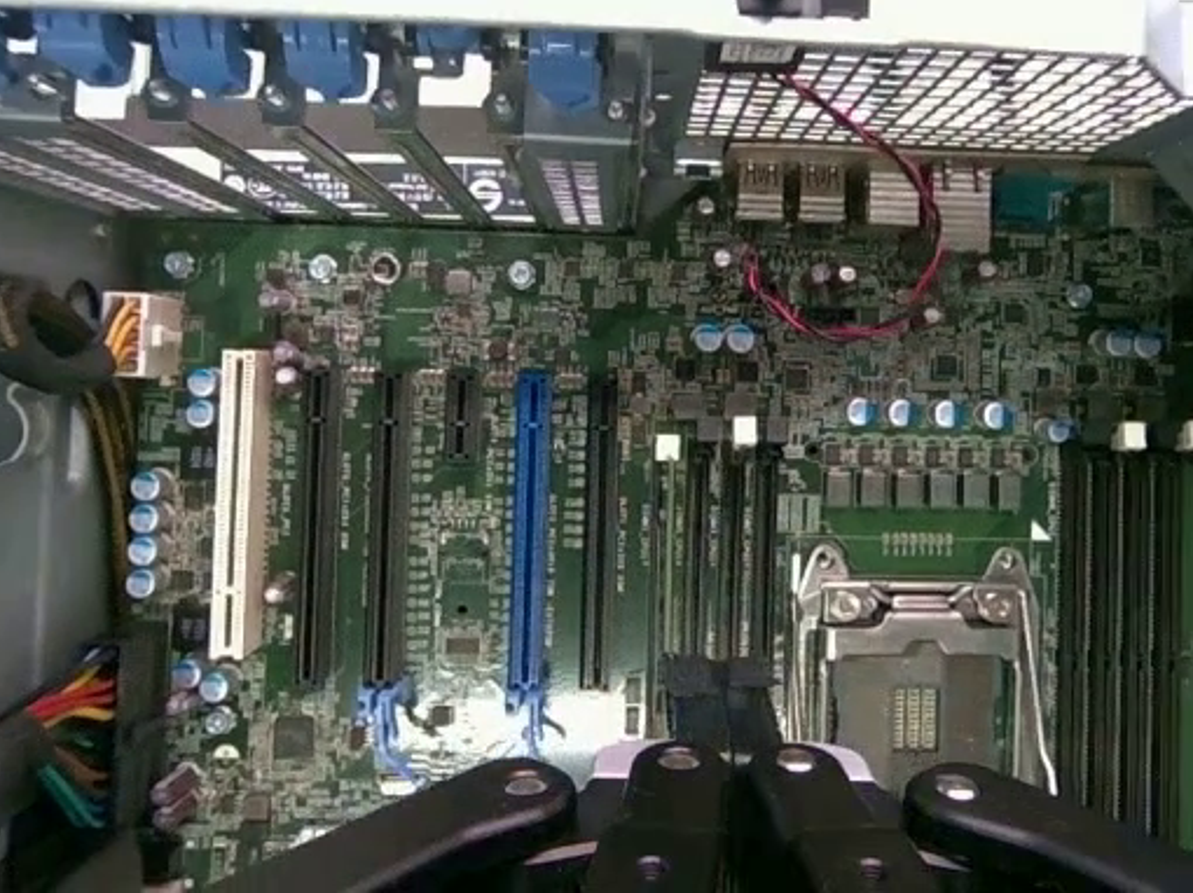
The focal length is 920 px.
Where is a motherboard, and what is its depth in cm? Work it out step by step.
Location: (469, 473)
Endpoints: (148, 553), (1159, 498)
Apparent size = √((1159 - 148)² + (553 - 498)²) = 1012 px
Physical size ≈ 30.1 cm
Distance = focal length × physical size / apparent size = 920 × 30.1 / 1012 = 27.4 cm
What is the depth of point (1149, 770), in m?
0.28
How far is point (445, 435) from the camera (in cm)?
26.6
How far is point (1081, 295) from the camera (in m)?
0.28
